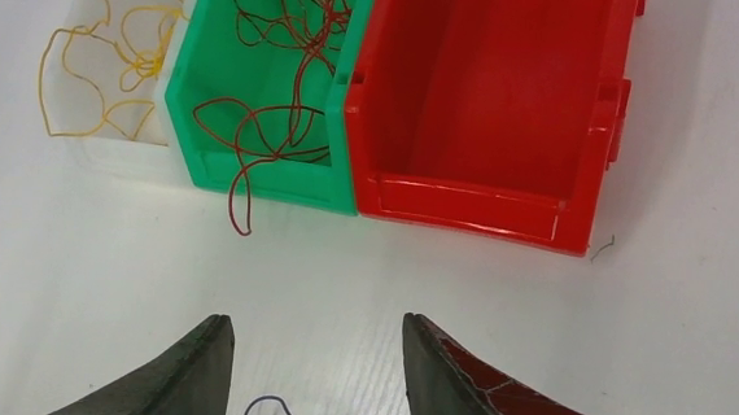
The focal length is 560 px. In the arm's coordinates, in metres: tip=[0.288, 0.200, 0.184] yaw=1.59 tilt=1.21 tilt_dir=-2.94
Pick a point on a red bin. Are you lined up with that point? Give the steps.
Red bin: pixel (489, 97)
Where the gripper would land if lowered vertically: (457, 373)
Gap right in the picture: about 0.030 m
Gap up in the picture: about 0.156 m
Picture right, in the arm's axes = (cos(yaw), sin(yaw)) = (cos(1.59), sin(1.59)) = (-0.019, 1.000)
Picture up, in the arm's axes = (-sin(yaw), cos(yaw)) = (-1.000, -0.019)
Move = gap right * picture right + gap up * picture up = 0.030 * (-0.019, 1.000) + 0.156 * (-1.000, -0.019) = (-0.157, 0.027) m
Target = tip + move = (0.288, 0.200) + (-0.157, 0.027) = (0.131, 0.227) m
Distance to move = sqrt((-0.157)^2 + 0.027^2) = 0.159 m
Lined up (within 0.02 m)? 0.159 >= 0.02, so no
